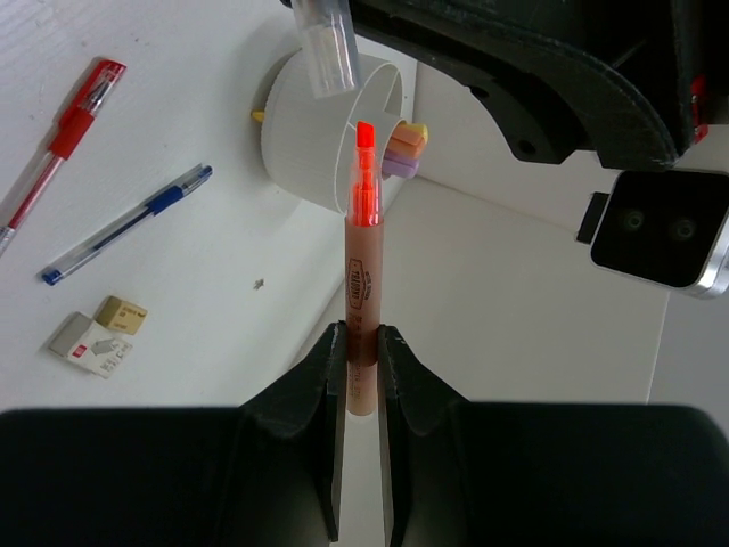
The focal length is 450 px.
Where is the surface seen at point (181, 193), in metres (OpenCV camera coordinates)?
(-0.137, -0.060, 0.342)

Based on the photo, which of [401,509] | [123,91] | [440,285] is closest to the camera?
[401,509]

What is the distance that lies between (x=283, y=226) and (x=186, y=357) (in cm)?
18.4

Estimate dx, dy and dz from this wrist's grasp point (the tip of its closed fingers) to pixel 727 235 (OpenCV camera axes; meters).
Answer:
(0.125, -0.033, 0.002)

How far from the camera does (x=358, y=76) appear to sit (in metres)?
0.105

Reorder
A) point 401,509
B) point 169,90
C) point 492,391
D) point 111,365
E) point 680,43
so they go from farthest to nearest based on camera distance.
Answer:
point 492,391
point 111,365
point 169,90
point 680,43
point 401,509

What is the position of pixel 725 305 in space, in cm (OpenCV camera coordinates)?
(72.6, 6.8, 88.3)

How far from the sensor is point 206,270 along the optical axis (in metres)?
0.428

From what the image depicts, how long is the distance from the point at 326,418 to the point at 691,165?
0.153 m

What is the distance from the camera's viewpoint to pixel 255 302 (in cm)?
55.1

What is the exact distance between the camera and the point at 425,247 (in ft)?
2.922

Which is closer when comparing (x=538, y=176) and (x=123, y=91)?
(x=123, y=91)

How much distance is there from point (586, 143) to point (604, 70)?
5.1 cm

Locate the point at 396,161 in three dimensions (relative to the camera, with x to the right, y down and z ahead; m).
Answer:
(0.035, -0.105, 0.429)

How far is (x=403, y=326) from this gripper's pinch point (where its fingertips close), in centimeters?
65.7

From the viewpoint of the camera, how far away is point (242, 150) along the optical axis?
40.6 cm

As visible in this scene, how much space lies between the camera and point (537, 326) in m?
0.786

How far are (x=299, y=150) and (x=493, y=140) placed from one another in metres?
0.560

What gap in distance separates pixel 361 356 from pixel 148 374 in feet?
1.091

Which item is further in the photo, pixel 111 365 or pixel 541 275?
pixel 541 275

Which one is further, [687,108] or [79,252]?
[79,252]

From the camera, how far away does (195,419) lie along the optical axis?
3.3 cm

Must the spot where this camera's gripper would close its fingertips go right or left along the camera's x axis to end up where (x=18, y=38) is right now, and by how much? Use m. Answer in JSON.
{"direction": "left", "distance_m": 0.162}

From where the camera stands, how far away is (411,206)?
952 mm

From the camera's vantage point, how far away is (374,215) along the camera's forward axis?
12.0cm

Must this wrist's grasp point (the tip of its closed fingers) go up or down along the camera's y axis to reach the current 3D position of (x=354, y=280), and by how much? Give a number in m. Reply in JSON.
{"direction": "up", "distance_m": 0.018}

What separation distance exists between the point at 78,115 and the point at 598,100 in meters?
0.255
